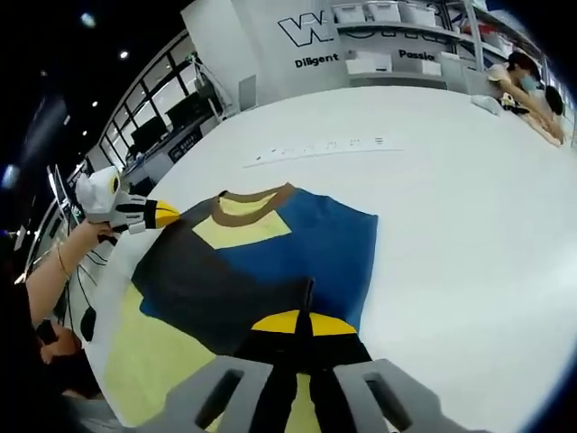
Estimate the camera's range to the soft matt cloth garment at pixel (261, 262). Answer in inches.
approximately 7.0in
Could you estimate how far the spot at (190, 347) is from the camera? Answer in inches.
approximately 5.4in
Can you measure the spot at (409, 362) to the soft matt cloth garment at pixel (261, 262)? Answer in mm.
approximately 156mm
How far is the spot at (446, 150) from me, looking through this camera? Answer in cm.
approximately 22.3cm
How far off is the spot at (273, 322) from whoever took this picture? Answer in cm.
approximately 9.2cm
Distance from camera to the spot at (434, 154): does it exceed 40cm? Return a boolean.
false
